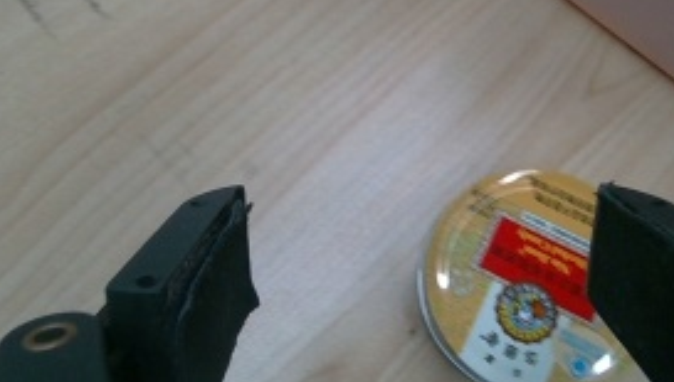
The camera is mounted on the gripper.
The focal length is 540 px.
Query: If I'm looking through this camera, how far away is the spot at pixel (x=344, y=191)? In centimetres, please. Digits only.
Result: 19.5
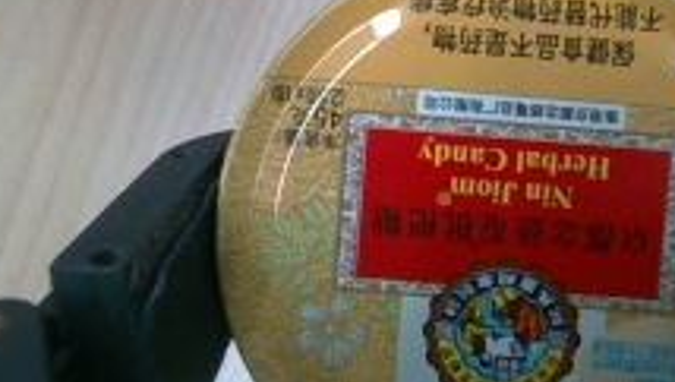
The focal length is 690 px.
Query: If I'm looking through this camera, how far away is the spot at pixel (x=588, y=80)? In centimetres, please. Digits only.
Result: 7.2
